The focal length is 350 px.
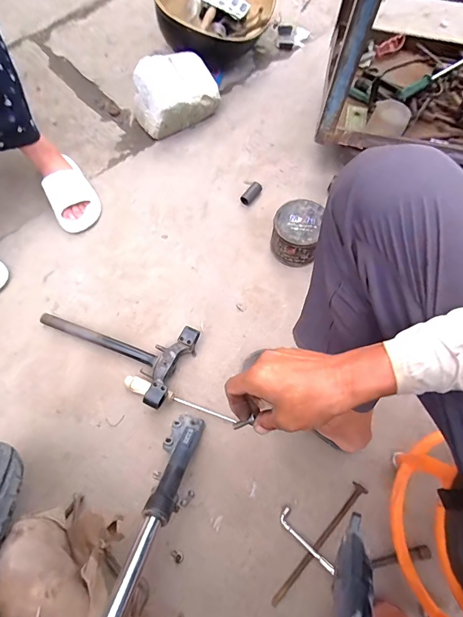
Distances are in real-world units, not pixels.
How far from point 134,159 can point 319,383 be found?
881 millimetres

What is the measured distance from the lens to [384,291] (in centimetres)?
35.3

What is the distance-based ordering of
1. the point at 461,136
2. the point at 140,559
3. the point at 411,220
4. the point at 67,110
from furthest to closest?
1. the point at 67,110
2. the point at 461,136
3. the point at 140,559
4. the point at 411,220

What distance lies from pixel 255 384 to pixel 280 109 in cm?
96.2

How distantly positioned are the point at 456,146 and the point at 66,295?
971 millimetres

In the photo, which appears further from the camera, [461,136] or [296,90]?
[296,90]

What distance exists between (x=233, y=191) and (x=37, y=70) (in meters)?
0.730

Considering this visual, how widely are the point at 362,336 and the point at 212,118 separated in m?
0.835

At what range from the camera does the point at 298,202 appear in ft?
2.596

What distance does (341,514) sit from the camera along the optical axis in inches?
25.21

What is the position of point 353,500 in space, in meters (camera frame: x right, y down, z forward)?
(0.230, 0.361, 0.651)

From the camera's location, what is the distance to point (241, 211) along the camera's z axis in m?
0.898

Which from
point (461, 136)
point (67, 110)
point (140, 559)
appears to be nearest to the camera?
point (140, 559)

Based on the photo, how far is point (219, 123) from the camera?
0.981 m

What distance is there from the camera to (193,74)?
36.59 inches

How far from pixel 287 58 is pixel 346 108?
39.2cm

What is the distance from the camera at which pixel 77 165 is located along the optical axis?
3.049 feet

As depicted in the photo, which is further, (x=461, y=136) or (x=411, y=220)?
(x=461, y=136)

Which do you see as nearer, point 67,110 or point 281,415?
point 281,415

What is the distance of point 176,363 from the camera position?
73.9 centimetres

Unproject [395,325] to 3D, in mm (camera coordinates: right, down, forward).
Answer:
(170, 18, 360)

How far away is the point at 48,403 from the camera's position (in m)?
0.722

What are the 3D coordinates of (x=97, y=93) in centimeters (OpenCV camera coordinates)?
(-40.7, -65.4, 105.1)
